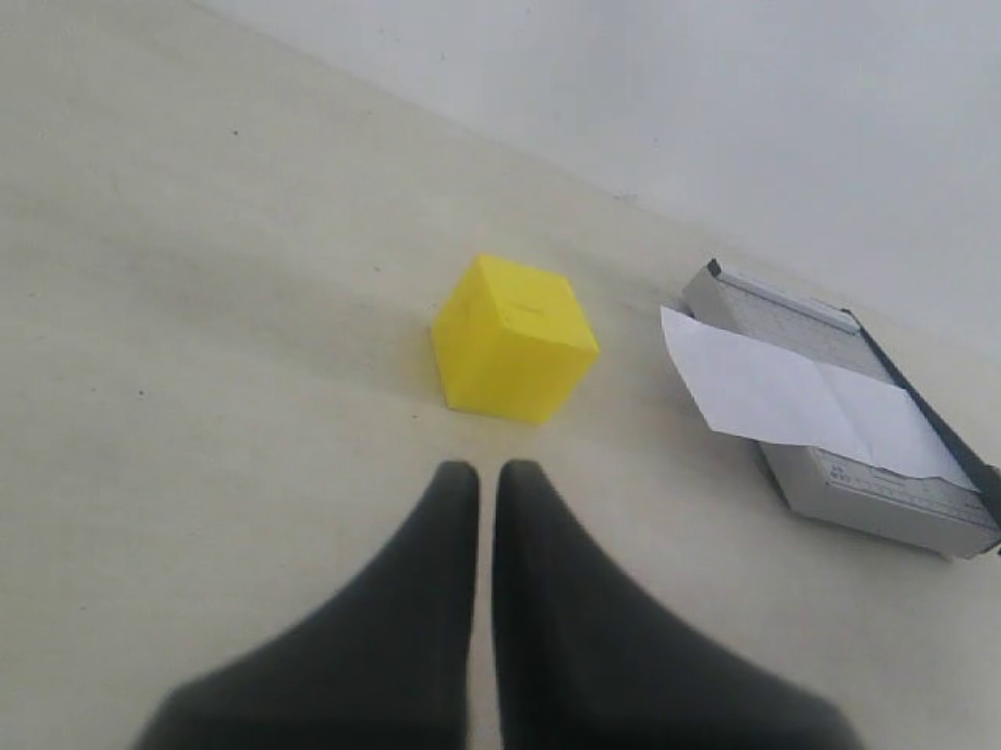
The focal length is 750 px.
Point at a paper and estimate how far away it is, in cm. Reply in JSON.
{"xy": [756, 389], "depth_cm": 50.0}
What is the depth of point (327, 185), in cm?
49.4
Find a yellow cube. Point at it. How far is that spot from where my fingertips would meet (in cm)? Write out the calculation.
Where the fingertips would meet: pixel (488, 517), depth: about 12.1 cm
Yellow cube: pixel (512, 336), depth: about 36.4 cm
Ahead = object depth - fingertip depth = 36.4 - 12.1 = 24.3 cm
Right of the fingertips: about 1.1 cm
Down from the fingertips: about -3.1 cm
Total distance = sqrt(ahead^2 + right^2 + down^2) = sqrt(24.3^2 + 1.1^2 + (-3.1)^2) = 24.5 cm
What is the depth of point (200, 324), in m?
0.354
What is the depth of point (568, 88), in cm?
65.8
